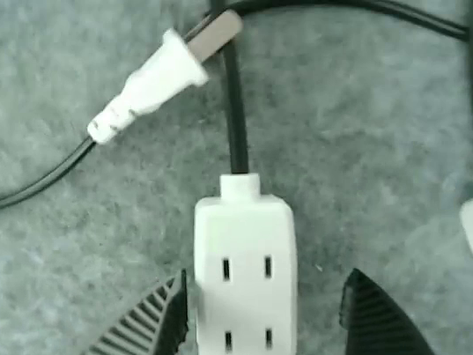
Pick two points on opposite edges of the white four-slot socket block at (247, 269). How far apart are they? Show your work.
Real size ~ 3.1 cm
Edge pixels: (194, 272), (296, 268)
Size in the image = sqrt((296 - 194)**2 + (272 - 268)**2) = 102 px
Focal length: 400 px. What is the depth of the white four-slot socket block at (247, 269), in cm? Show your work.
Distance = focal length * real size / size in the image = 400 * 3.1 / 102 = 12.2 cm
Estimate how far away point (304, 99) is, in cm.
13.7
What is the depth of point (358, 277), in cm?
11.6
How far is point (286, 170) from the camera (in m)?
0.143
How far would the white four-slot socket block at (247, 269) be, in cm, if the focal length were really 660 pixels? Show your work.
Distance = focal length * real size / size in the image = 660 * 3.1 / 102 = 20.1 cm
